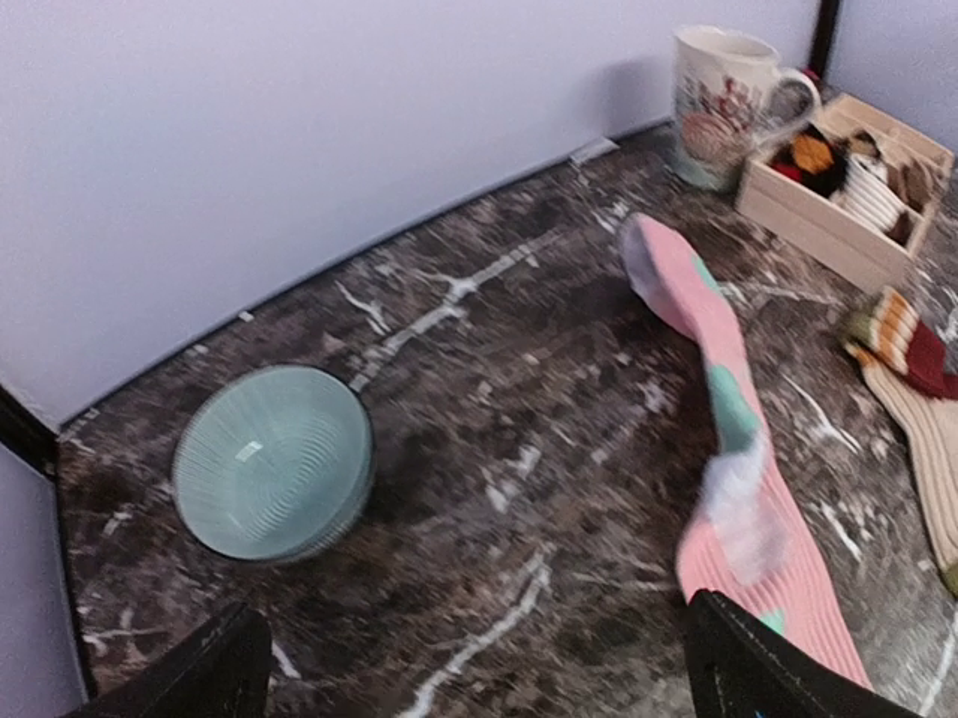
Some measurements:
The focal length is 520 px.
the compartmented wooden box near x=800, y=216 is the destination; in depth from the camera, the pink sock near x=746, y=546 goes farther
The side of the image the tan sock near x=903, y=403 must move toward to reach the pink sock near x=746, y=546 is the left.
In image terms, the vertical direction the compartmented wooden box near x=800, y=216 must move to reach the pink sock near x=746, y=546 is down.
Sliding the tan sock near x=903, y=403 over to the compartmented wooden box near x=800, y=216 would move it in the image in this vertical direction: up.
